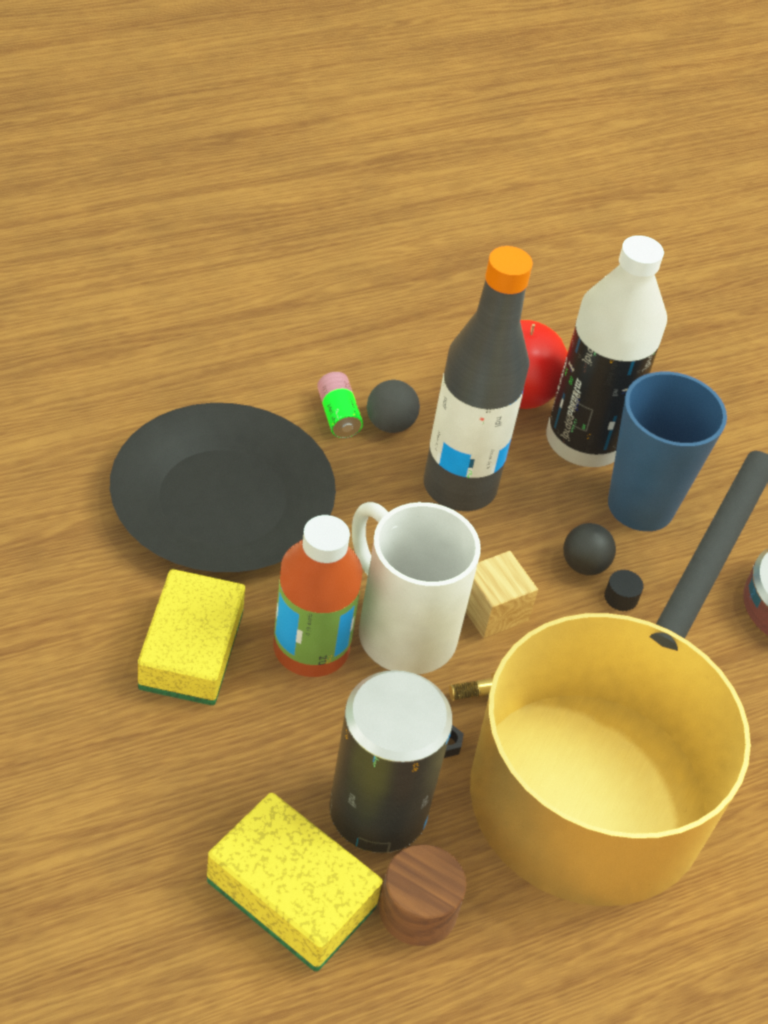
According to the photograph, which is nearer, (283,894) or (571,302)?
(283,894)

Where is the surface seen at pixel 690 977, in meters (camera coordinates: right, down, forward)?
(0.195, 0.296, 1.028)

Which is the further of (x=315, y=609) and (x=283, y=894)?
(x=315, y=609)

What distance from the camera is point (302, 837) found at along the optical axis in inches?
40.14

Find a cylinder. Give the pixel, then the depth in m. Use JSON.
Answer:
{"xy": [422, 895], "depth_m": 1.000}

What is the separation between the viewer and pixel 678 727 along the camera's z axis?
112.9 cm

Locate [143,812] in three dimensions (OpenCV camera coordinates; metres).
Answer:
(-0.158, 0.197, 1.060)

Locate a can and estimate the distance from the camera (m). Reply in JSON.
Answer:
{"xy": [389, 760], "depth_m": 0.970}

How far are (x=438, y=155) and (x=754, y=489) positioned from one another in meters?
0.560

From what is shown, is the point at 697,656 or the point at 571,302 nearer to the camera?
the point at 697,656

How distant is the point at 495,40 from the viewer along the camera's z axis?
5.544 ft

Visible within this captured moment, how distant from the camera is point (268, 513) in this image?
4.043 ft

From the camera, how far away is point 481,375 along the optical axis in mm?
1153

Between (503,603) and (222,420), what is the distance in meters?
0.280

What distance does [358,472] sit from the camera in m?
1.275

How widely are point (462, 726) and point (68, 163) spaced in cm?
68.0

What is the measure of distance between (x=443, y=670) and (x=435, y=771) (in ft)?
0.542

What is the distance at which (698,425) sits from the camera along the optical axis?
1.239 meters

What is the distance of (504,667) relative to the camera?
1.057m
